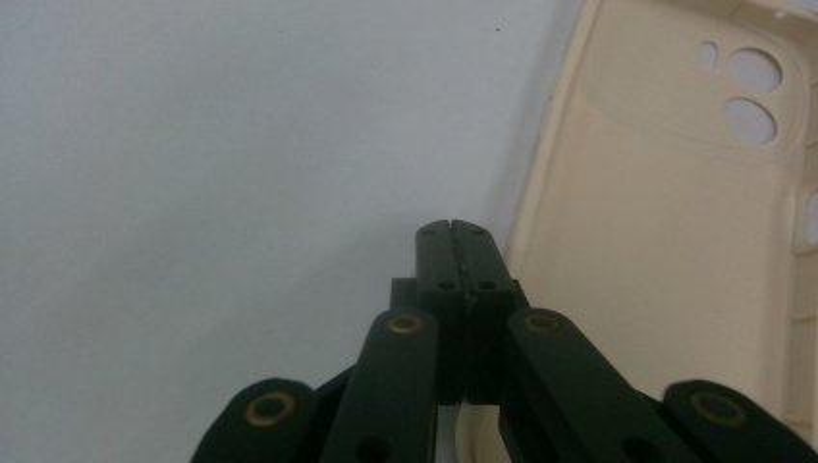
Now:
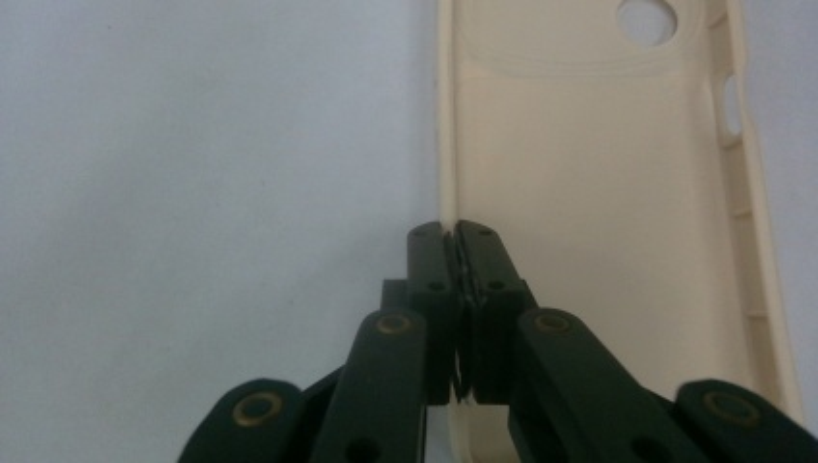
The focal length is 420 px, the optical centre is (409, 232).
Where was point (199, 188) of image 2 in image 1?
[327, 189]
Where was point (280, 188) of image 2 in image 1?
[402, 203]
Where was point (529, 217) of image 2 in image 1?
[633, 276]
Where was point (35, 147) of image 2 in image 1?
[190, 126]
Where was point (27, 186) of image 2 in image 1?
[175, 158]
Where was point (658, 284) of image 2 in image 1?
[760, 369]
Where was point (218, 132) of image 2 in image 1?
[354, 144]
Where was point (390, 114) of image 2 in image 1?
[512, 158]
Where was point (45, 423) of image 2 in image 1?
[132, 385]
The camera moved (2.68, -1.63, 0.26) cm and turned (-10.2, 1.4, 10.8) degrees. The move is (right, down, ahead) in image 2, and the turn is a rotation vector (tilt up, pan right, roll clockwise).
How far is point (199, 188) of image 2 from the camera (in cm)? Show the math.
In image 1: (327, 189)
Lens distortion: small
With the camera's turn undone = (327, 189) rotated by (10.2, -1.4, -10.8) degrees = (299, 129)
Parallax in x = 299 - 199 = 100 px
Pixels from centre = 299 - 409 = -110 px
Depth = (focal length × move right - pixels from centre × move ahead) / parallax = (420 × 2.68 - (-110) × 0.26) / 100 = (1125.6 - (-28.6)) / 100 = 1154.2 / 100 = 11.5 cm
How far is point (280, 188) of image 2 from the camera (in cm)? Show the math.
In image 1: (402, 203)
Lens distortion: small
With the camera's turn undone = (402, 203) rotated by (10.2, -1.4, -10.8) degrees = (379, 129)
Parallax in x = 379 - 280 = 99 px
Pixels from centre = 379 - 409 = -30 px
Depth = (focal length × move right - pixels from centre × move ahead) / parallax = (420 × 2.68 - (-30) × 0.26) / 99 = (1125.6 - (-7.8)) / 99 = 1133.4 / 99 = 11.4 cm
